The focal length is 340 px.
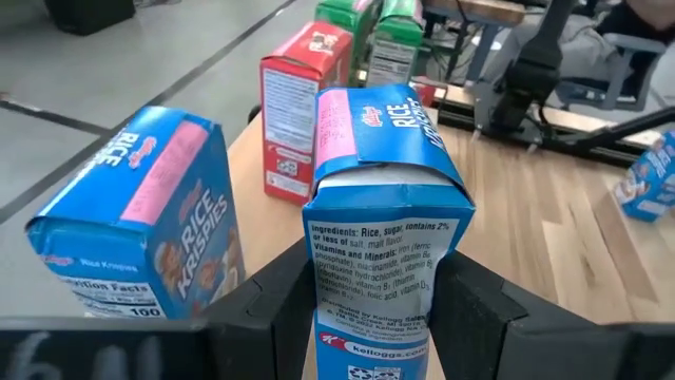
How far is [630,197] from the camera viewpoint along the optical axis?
21.49 inches

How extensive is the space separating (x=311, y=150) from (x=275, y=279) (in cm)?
17.6

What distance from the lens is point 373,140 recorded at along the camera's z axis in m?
0.089

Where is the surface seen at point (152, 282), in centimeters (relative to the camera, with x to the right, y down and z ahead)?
(-6.6, 3.1, 11.9)

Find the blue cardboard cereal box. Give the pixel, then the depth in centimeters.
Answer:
[382,227], 7.7 centimeters

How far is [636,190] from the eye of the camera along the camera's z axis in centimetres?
53.7

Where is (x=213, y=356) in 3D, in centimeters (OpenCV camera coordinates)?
(-1.4, 1.8, 3.7)

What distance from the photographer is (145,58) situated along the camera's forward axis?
8.056 feet

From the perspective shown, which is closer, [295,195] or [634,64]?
[295,195]

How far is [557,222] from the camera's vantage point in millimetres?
520

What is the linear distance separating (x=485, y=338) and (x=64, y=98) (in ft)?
8.545

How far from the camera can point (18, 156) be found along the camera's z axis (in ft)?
5.309

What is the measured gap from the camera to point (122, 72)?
228.8cm

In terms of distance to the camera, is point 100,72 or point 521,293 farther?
point 100,72

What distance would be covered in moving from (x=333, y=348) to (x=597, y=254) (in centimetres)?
52.7

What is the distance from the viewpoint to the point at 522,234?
0.494 meters

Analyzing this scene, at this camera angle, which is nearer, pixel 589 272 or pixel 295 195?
pixel 295 195

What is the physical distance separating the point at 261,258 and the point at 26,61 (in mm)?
2952
